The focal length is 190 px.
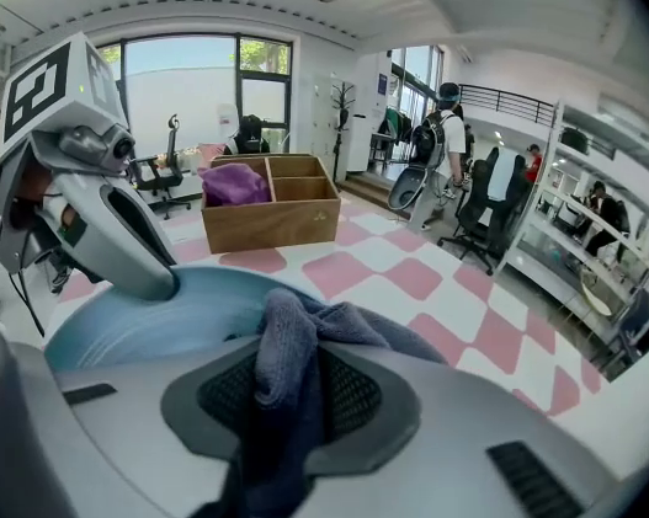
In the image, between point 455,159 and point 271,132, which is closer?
point 455,159

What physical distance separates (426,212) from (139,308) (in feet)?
6.727

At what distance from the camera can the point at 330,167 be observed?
295.7 cm

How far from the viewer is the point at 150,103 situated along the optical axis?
1320 mm

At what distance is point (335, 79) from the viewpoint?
2.116 metres

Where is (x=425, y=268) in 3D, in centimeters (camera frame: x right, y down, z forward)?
(15.3, 1.6, 27.1)

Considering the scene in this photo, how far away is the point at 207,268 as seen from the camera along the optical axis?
10.9 centimetres

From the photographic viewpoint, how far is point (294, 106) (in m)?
2.493

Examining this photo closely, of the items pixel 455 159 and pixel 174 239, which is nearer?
pixel 174 239

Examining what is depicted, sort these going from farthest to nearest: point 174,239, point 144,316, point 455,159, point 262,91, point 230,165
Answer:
point 262,91
point 455,159
point 174,239
point 230,165
point 144,316

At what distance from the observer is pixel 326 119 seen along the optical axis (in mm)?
2444

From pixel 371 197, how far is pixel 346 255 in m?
2.738

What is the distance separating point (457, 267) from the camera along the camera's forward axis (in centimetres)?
28.3

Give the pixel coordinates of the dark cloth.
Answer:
(292, 336)

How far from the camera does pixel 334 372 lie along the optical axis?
8.6 cm

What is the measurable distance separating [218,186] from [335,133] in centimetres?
311.4

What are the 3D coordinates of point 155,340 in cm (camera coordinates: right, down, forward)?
(-11.4, 6.0, 9.3)

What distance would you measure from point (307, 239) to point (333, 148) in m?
3.069
